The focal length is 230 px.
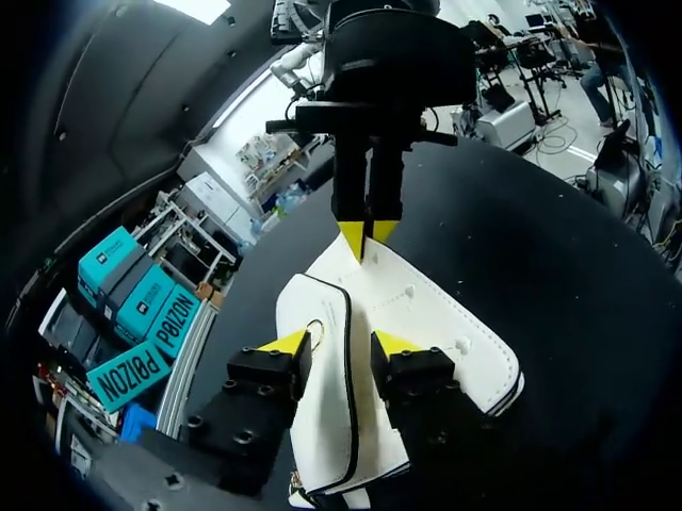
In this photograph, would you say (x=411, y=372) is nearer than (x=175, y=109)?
Yes

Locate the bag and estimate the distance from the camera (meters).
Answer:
(432, 320), 0.109 meters

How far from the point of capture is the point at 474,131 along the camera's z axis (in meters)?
1.50

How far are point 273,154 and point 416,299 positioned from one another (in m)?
5.10

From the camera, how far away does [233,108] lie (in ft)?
12.34

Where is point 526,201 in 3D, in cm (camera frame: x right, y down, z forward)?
(17.8, -5.0, 15.7)

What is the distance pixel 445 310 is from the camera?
0.348ft

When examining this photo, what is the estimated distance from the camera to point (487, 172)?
220 mm

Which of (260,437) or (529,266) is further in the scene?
(529,266)

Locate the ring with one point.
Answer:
[317, 335]

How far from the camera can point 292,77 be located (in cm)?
97.1

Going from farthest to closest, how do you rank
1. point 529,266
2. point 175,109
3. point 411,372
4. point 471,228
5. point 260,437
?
point 175,109 > point 471,228 > point 529,266 > point 411,372 > point 260,437

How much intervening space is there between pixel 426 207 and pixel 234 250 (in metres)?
4.01

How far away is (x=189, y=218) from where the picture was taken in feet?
10.20

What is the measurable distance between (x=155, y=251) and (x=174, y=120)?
2.96 m

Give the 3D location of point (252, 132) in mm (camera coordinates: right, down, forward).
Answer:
(-1952, -2675, 4193)

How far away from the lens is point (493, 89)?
108.1 cm

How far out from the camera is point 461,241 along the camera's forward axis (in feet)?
0.63

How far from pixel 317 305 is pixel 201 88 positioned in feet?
17.25
